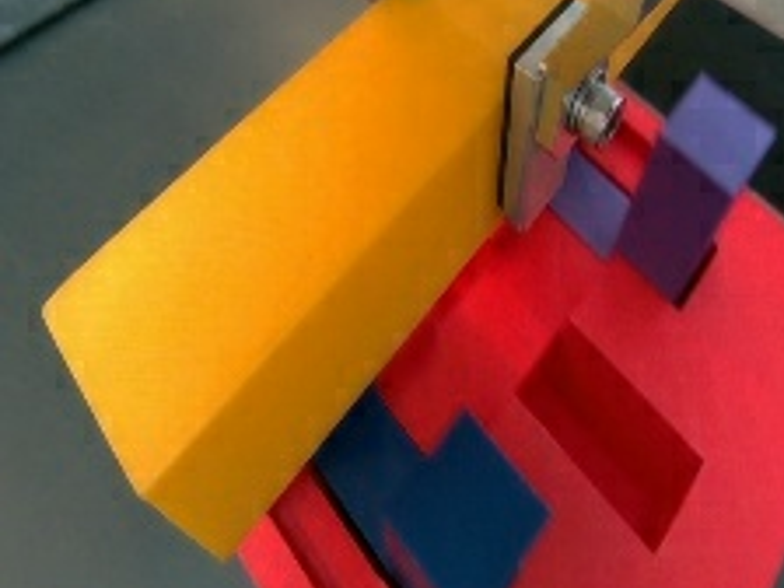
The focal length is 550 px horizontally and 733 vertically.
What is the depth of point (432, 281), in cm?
12.8
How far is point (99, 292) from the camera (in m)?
0.09
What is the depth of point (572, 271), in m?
0.24
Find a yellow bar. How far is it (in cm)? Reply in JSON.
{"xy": [236, 320], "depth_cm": 9.1}
